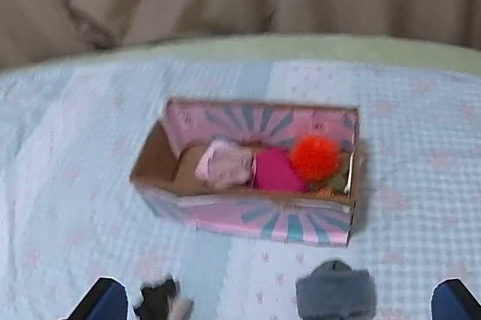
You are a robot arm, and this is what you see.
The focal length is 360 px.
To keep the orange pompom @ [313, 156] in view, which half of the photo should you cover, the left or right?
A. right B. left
B. left
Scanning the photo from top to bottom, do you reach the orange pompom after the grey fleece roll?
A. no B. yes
A. no
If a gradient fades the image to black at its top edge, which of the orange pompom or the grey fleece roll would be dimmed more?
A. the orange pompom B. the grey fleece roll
A. the orange pompom
